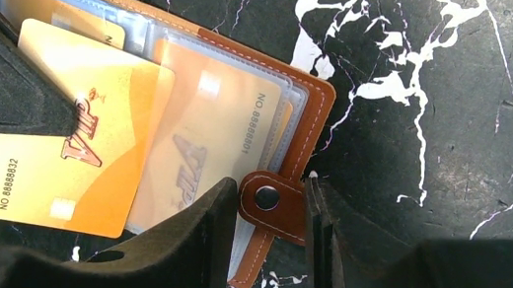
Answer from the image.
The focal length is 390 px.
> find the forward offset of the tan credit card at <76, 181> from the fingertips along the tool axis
0.8 cm.
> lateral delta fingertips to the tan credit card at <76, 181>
Left by 8.1 cm.
